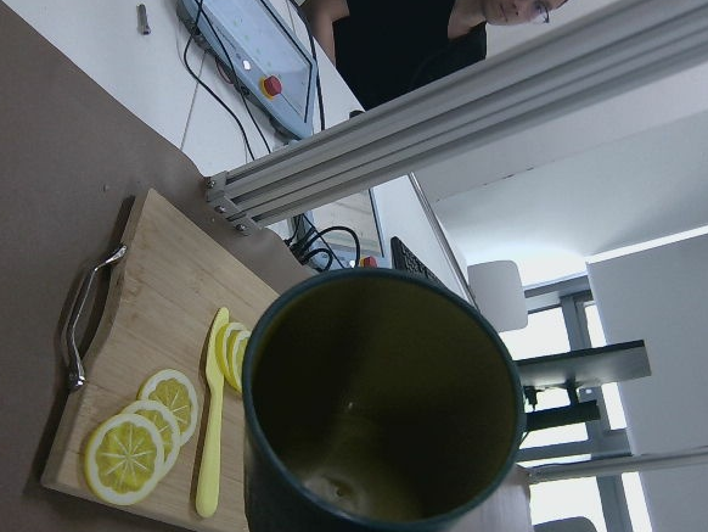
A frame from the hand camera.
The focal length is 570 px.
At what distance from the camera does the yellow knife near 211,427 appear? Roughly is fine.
45 centimeters
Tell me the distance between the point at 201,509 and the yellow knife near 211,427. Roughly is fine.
6 centimeters
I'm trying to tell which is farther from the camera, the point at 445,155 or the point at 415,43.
the point at 415,43
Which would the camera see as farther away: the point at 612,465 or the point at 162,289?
the point at 612,465
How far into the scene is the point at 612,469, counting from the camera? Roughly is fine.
138 centimeters
